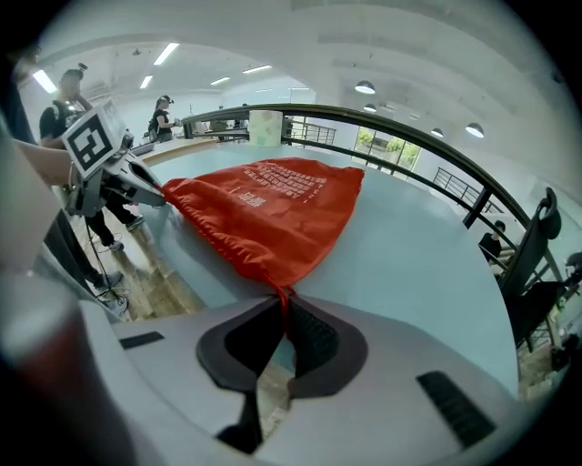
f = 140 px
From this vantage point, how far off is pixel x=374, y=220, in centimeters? Depth: 22.7 cm.
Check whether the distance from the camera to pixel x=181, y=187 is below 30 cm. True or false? true
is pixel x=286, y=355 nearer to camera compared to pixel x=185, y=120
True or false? true
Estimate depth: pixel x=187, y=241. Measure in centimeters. Estimated at 15.0 cm.
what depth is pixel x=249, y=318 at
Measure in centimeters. Pixel x=249, y=318 sits about 6.7 cm away.
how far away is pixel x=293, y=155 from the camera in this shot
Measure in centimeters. Its depth is about 53.6 cm.
